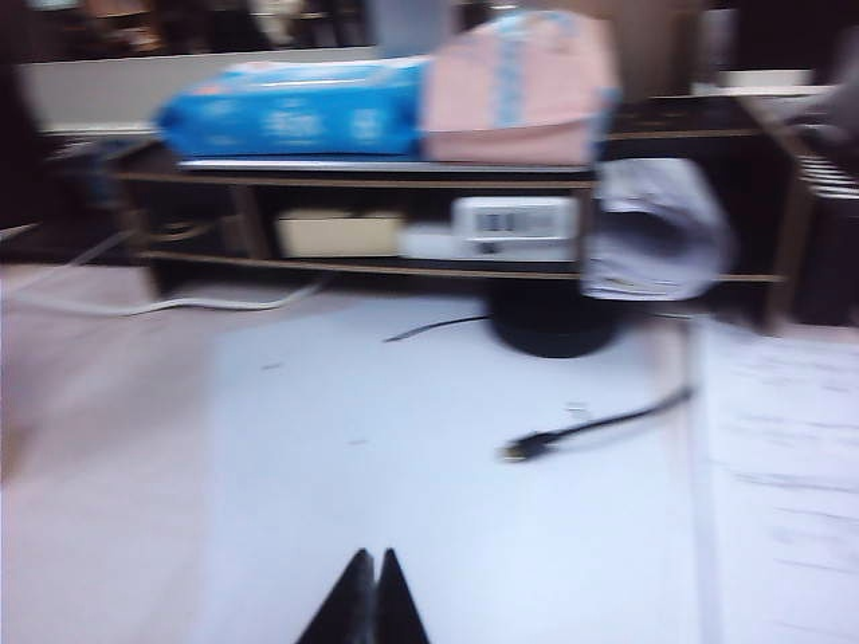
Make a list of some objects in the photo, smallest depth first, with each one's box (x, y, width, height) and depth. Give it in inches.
black cable: [502, 386, 191, 76], 12.7 in
white paper sheet: [699, 323, 160, 321], 13.4 in
white paper sheet: [192, 298, 502, 346], 13.8 in
pink tissue package: [421, 11, 199, 154], 14.7 in
white paper sheet: [583, 158, 151, 143], 15.6 in
blue wipes package: [156, 56, 269, 101], 16.1 in
black round base: [489, 282, 131, 76], 16.3 in
white electronic device: [452, 196, 126, 47], 16.3 in
beige cardboard box: [276, 208, 127, 50], 18.1 in
black desk shelf: [113, 97, 680, 220], 18.3 in

